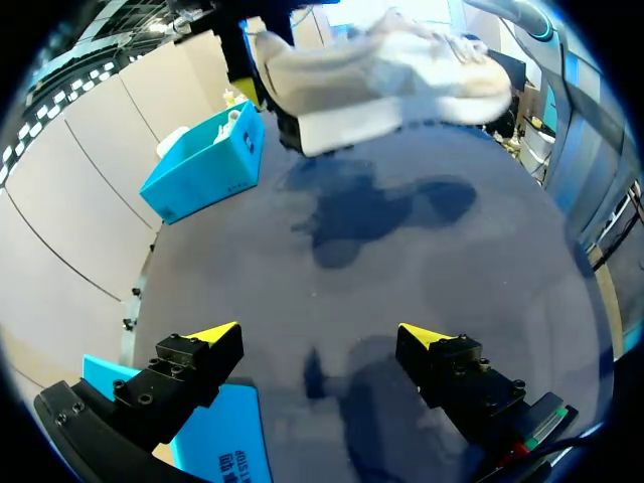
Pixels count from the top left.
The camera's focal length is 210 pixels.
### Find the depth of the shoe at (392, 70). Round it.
approx. 4 in

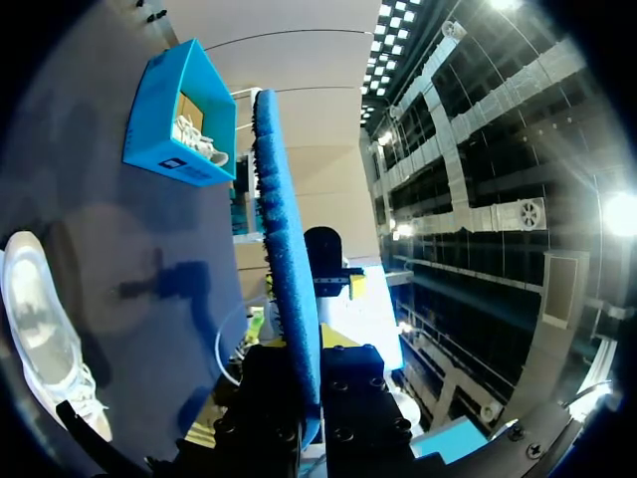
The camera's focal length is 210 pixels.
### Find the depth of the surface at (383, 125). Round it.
approx. 234 in

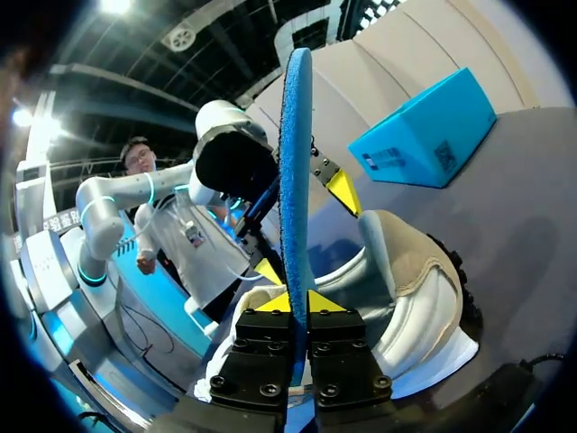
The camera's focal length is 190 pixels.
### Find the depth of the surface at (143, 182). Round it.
approx. 17 in

